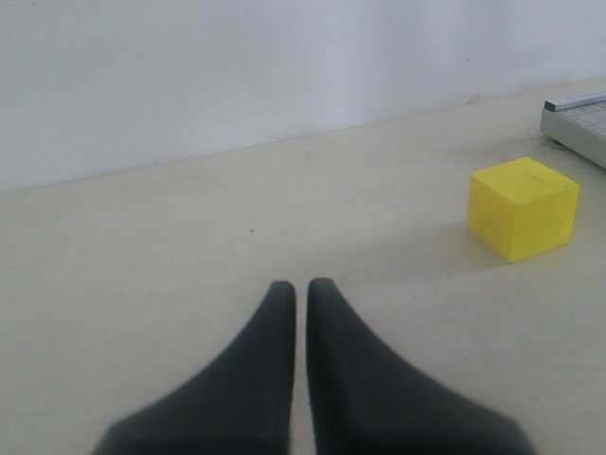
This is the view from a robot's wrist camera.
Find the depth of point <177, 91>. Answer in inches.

Around 23.9in.

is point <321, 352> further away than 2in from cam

Yes.

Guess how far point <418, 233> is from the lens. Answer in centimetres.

Around 44.3cm.

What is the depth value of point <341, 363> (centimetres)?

Around 7.6cm.

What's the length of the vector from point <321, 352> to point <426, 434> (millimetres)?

Around 37mm.

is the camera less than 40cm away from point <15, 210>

No.

